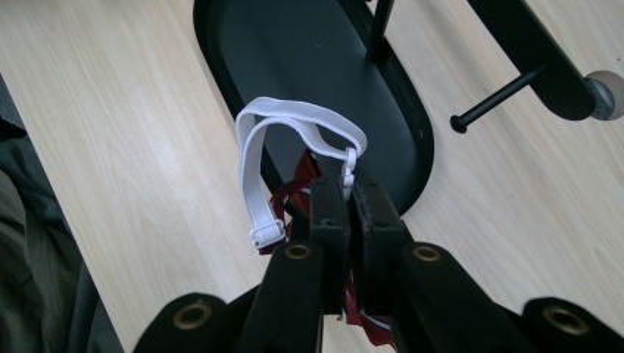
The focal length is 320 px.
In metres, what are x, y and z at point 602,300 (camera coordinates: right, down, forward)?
(0.265, 0.112, 0.289)

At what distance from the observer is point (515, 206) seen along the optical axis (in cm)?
29.9

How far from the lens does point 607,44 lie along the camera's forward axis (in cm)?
31.0

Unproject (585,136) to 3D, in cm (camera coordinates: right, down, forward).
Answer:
(26.2, -4.0, 30.2)

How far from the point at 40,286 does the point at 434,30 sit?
0.519m

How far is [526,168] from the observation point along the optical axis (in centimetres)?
30.2

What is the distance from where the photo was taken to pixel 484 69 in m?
0.312

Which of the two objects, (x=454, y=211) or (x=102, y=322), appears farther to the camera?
(x=102, y=322)

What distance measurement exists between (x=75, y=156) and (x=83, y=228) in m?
0.073

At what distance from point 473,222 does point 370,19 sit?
0.220 metres

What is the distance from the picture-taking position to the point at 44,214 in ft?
1.300

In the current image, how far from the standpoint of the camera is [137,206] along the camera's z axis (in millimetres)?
312

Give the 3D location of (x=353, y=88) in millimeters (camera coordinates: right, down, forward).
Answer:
(42, -87, 312)

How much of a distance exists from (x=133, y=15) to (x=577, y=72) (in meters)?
0.378

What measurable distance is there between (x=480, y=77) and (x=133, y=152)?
1.152 ft

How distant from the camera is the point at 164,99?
1.053ft

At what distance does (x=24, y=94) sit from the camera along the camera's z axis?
1.068ft

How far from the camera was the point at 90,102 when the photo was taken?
0.323 meters

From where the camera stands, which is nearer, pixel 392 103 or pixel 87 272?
pixel 392 103

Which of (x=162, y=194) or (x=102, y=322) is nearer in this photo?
(x=162, y=194)

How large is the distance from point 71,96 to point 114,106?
0.154 ft
